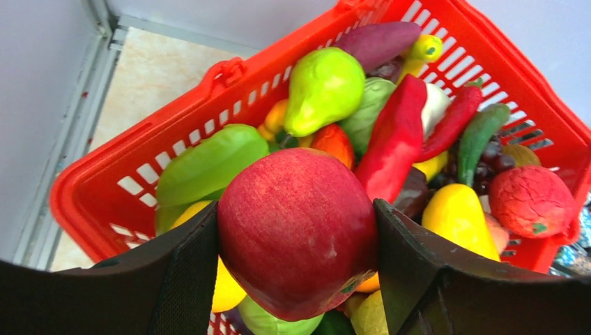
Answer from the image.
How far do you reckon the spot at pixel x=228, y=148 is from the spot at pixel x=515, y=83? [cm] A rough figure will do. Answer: My estimate is 35 cm.
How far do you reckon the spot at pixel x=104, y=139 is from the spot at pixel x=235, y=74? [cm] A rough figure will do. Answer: My estimate is 29 cm.
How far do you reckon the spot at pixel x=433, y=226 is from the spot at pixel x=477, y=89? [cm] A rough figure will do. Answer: My estimate is 19 cm.
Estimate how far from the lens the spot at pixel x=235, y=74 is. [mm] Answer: I'd estimate 230 mm.
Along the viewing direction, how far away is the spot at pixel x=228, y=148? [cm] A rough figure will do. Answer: That's 23 cm.
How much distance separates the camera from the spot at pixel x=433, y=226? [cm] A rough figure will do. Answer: 26 cm or so.
